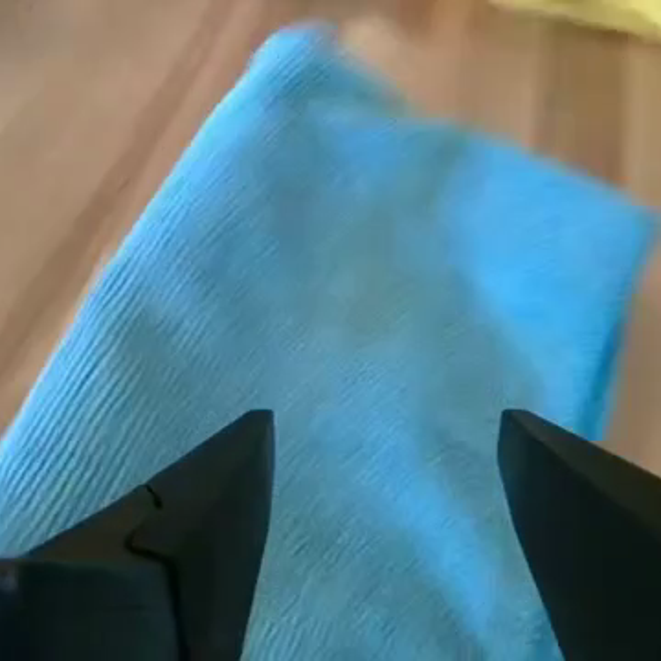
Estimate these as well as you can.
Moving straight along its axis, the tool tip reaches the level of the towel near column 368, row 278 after 92 millimetres.
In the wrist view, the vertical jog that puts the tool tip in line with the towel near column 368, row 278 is 7 millimetres up.
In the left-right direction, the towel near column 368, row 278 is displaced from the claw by 2 millimetres left.
